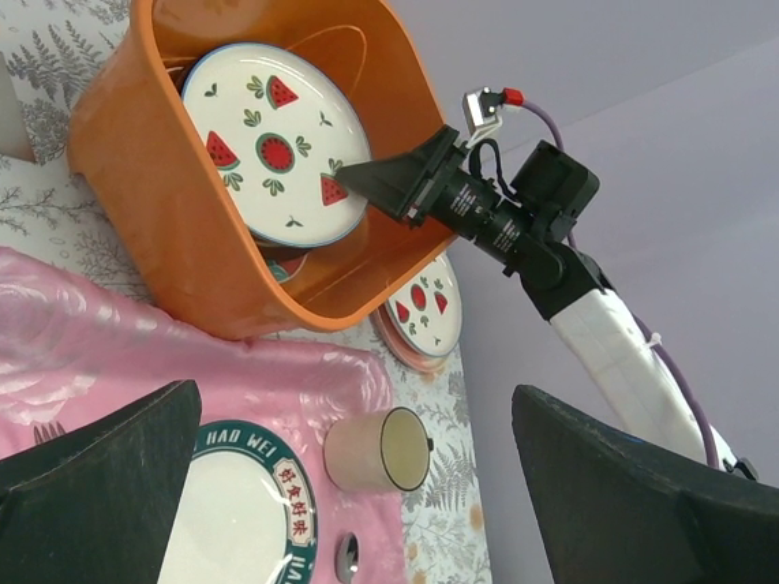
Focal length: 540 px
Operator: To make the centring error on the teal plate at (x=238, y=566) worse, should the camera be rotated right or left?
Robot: right
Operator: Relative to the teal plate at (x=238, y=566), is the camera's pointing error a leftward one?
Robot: no
